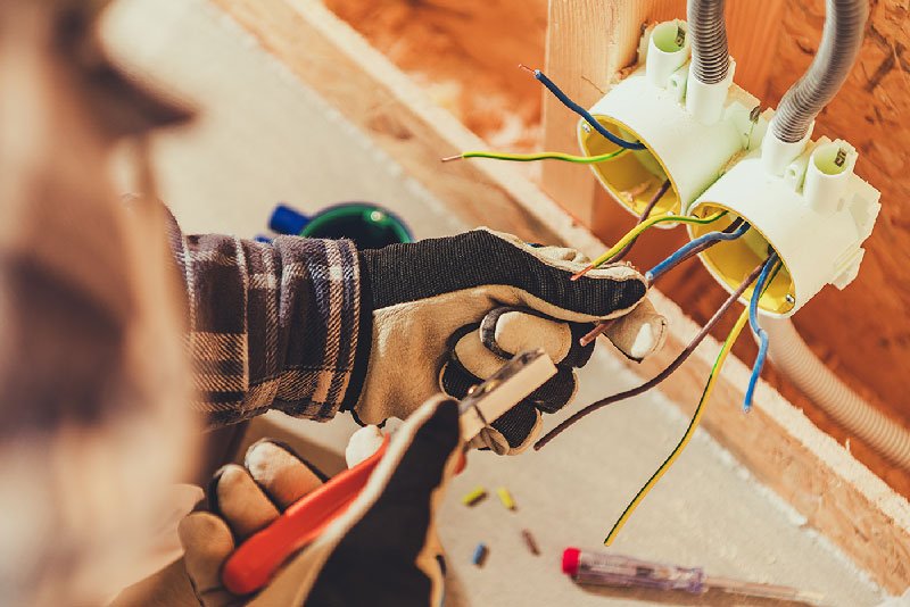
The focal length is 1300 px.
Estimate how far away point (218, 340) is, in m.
0.67
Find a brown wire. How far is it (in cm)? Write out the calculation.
Position in the image: (661, 373)
Endpoints: (536, 450), (763, 266)
Span in the image = √((763 - 536)² + (450 - 266)²) = 292 px
Physical span ≈ 15.3 cm
Depth = focal length × physical span / span in the image = 1300 × 15.3 / 292 = 68.1 cm
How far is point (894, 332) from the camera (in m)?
0.91
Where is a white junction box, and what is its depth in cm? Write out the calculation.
Position in the image: (733, 175)
Endpoints: (617, 84), (858, 268)
Span in the image = √((858 - 617)² + (268 - 84)²) = 303 px
Physical span ≈ 15.8 cm
Depth = focal length × physical span / span in the image = 1300 × 15.8 / 303 = 67.8 cm
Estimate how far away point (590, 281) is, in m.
0.68
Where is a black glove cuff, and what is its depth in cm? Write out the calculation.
Position in the image: (361, 342)
Endpoints: (354, 420), (363, 254)
Span in the image = √((363 - 354)² + (420 - 254)²) = 166 px
Physical span ≈ 9.1 cm
Depth = focal length × physical span / span in the image = 1300 × 9.1 / 166 = 71.3 cm
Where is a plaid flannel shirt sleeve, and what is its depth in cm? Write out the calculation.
Position in the image: (270, 324)
Endpoints: (224, 235), (315, 420)
Span in the image = √((315 - 224)² + (420 - 235)²) = 206 px
Physical span ≈ 10.9 cm
Depth = focal length × physical span / span in the image = 1300 × 10.9 / 206 = 68.8 cm
